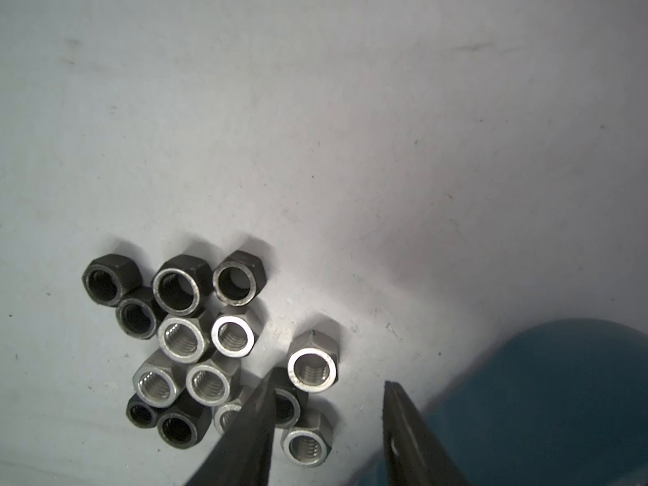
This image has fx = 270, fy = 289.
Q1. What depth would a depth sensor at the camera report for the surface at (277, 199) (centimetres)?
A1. Maybe 12cm.

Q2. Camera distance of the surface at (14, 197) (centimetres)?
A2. Roughly 14cm from the viewpoint.

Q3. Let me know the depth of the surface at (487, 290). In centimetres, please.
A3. That's 12cm.

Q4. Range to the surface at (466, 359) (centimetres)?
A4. Depth: 13cm.

